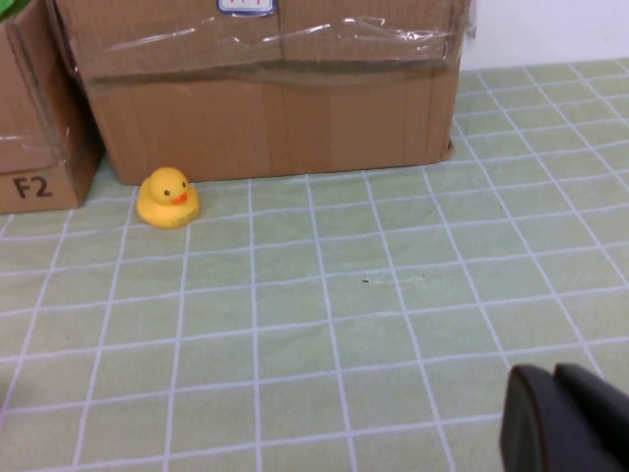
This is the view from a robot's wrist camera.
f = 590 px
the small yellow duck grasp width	45 mm
